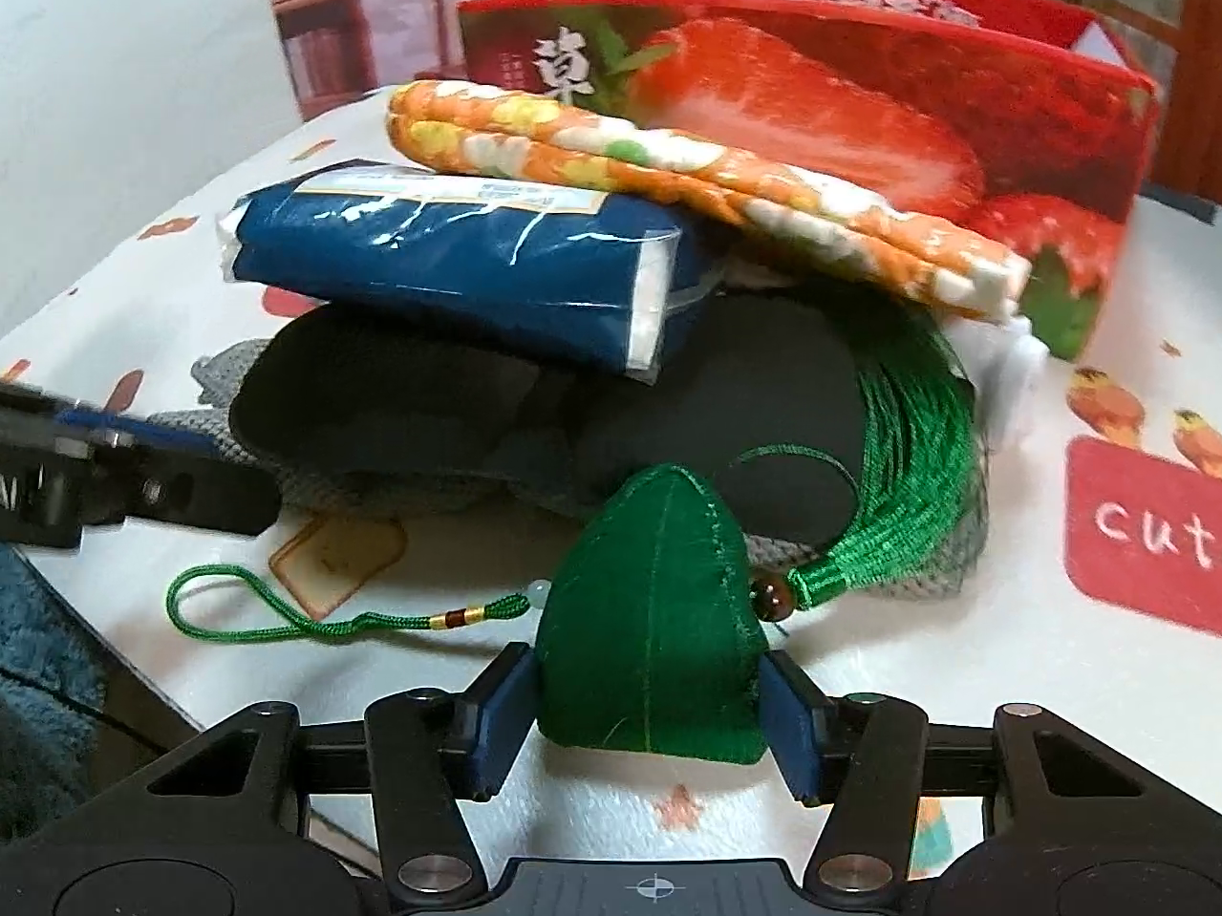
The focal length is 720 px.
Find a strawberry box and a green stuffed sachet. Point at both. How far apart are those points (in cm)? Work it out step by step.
Strawberry box: pixel (991, 107), depth ≈ 21.0 cm
Green stuffed sachet: pixel (651, 641), depth ≈ 14.3 cm
Offset in the image plane ≈ 21.1 cm
Depth offset = 21.0 − 14.3 = 6.7 cm
Total distance = √(offset in the image plane² + depth offset²) = √(21.1² + 6.7²) = 22.1 cm
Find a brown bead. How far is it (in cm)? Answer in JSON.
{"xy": [783, 603], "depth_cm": 17.7}
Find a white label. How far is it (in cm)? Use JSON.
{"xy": [364, 180], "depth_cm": 17.7}
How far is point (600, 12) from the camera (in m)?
0.252
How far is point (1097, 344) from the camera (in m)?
0.277
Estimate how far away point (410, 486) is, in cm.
21.7
